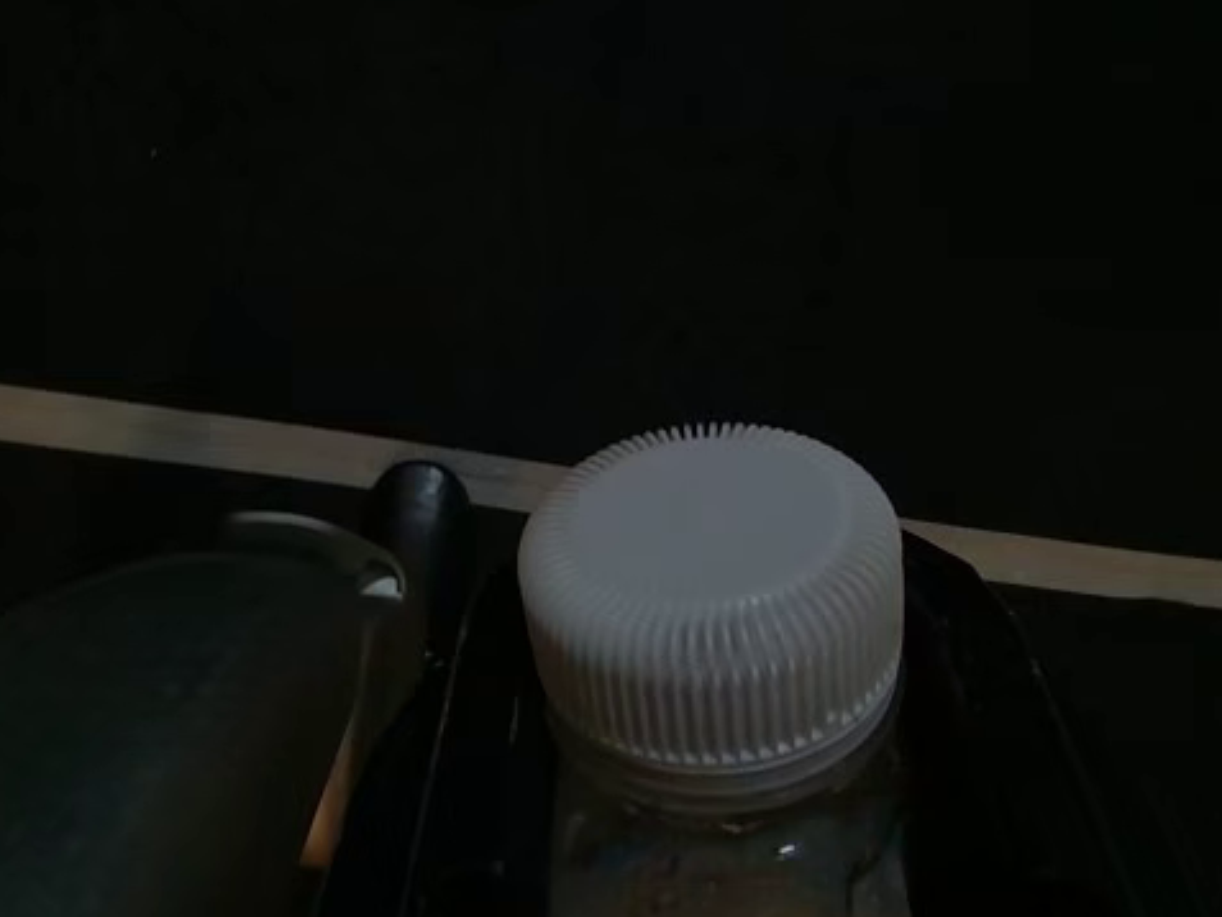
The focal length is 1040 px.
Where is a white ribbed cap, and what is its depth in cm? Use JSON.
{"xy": [708, 569], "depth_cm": 7.0}
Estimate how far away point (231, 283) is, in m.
0.61
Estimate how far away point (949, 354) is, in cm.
66.2
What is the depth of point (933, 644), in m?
0.08
